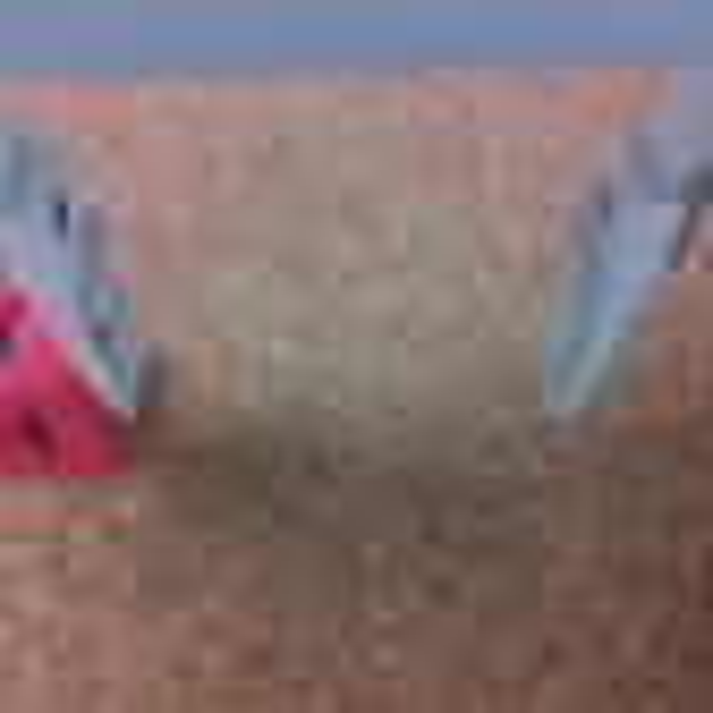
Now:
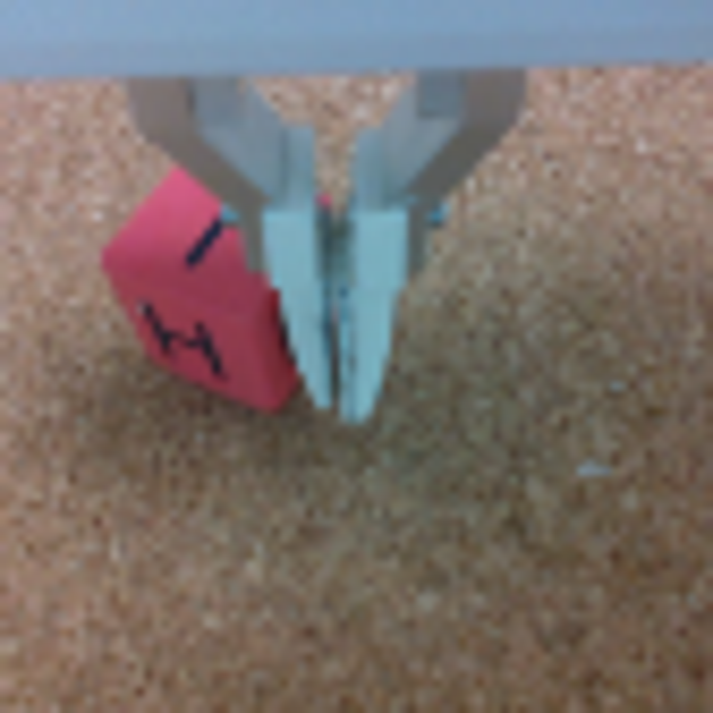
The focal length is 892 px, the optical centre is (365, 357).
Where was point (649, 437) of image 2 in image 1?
[187, 471]
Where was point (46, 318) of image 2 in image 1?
out of view
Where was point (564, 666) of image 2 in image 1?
[69, 677]
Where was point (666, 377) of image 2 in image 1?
[212, 419]
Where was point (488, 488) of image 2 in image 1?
[34, 526]
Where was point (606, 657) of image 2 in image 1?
[109, 666]
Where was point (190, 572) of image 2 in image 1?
out of view
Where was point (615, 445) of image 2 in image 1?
[156, 481]
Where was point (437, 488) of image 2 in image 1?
out of view
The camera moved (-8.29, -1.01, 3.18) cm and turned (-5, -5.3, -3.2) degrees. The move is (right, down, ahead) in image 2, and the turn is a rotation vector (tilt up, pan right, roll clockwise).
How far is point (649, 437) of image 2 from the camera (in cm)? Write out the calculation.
In image 1: (187, 471)
Lens distortion: small
Without the rotation = (187, 471) rotated by (5, 5.3, 3.2) degrees = (269, 384)
Shift in x = 269 - 649 = -380 px
Pixels from centre = 269 - 365 = -96 px
Depth = (focal length · move right - pixels from centre · move ahead) / shift = (892 · (-8.29) - (-96) · 3.18) / (-380) = (-7394.68 - (-305.28)) / (-380) = -7089.4 / (-380) = 18.7 cm
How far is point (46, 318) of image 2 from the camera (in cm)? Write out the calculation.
In image 1: out of view, so can't triangulate
Estimated depth ≈ 21.1 cm
